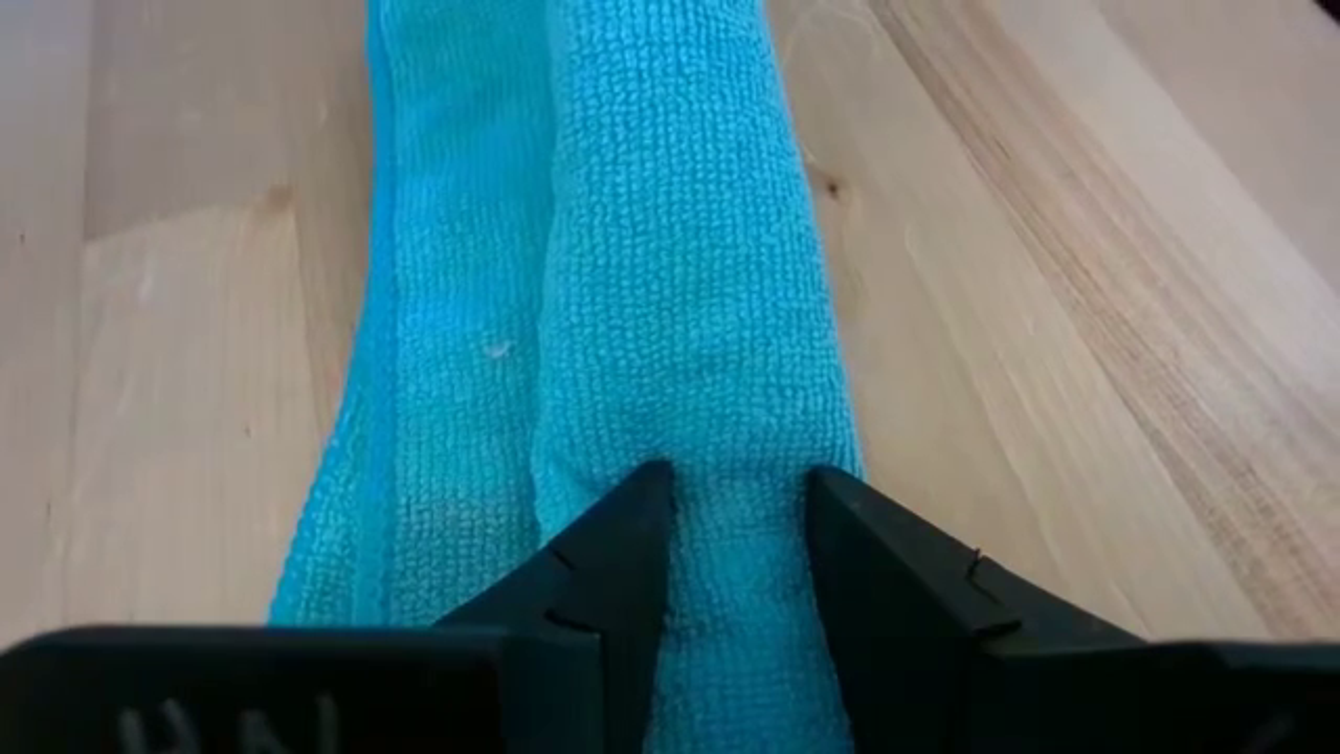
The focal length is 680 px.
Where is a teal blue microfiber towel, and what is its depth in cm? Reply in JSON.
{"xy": [597, 336], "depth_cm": 10.8}
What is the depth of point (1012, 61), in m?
0.14
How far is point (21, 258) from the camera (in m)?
0.13
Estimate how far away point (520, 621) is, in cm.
6.0
